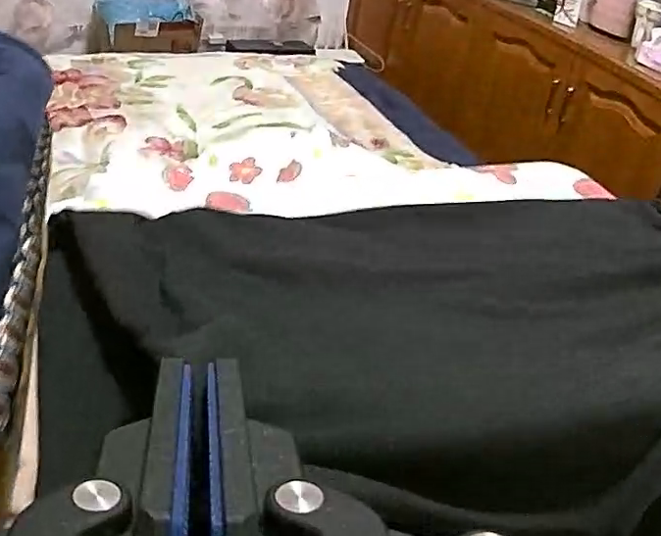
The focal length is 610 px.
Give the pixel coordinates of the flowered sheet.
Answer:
(215, 131)

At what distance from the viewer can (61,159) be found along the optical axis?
34.26 inches

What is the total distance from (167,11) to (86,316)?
5.592 ft

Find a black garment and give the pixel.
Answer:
[461, 316]

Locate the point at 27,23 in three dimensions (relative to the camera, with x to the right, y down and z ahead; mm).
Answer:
(-919, -773, 1614)

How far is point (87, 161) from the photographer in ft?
2.912

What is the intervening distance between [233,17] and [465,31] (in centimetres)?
78.6

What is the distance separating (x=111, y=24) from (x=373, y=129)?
3.099ft

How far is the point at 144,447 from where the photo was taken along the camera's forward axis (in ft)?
0.287

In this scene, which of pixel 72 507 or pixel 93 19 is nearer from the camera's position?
pixel 72 507

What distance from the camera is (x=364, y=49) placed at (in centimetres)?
214.4

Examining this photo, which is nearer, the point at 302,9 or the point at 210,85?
the point at 210,85

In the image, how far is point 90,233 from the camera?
12.38 inches

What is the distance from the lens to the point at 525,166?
1.819 ft

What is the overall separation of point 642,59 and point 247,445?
5.173ft

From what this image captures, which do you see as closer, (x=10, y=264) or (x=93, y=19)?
(x=10, y=264)

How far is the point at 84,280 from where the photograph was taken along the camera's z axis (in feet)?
0.981

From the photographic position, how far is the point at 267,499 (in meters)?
0.078

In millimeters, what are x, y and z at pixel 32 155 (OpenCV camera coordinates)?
(-141, -54, 263)
